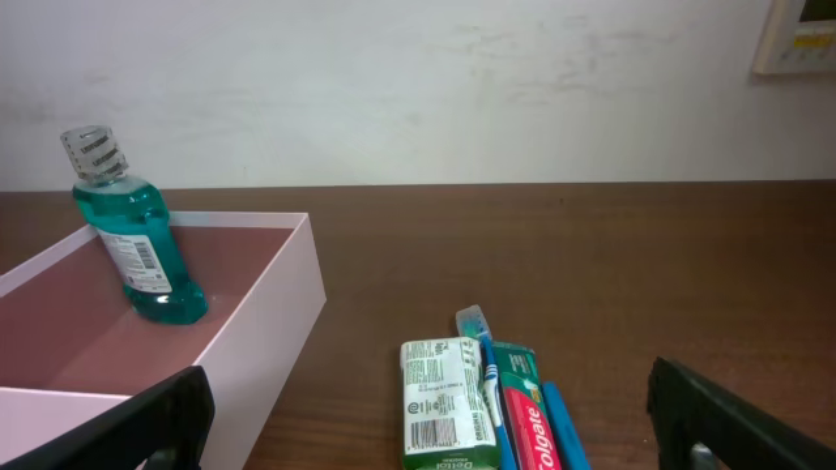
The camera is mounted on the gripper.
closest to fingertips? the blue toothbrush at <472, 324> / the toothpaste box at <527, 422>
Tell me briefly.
My pick is the toothpaste box.
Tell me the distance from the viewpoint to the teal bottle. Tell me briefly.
It's 0.312 metres away.
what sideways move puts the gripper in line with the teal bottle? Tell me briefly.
Close to 0.219 metres left.
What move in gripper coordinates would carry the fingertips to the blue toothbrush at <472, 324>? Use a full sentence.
It's 0.046 metres right, 0.140 metres down and 0.212 metres forward in the gripper's frame.
